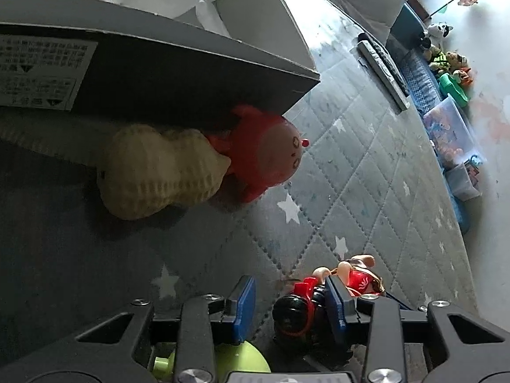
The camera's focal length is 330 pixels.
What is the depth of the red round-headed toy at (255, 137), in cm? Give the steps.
Real span ≈ 5.4 cm
Edge pixels: (238, 107), (282, 182)
Span in the image = √((282 − 238)² + (182 − 107)²) = 87 px
Distance from the camera = focal length × real span ÷ span in the image = 330 × 5.4 ÷ 87 = 20.5 cm
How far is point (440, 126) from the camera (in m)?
1.805
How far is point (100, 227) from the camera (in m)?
0.143
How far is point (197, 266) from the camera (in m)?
0.174
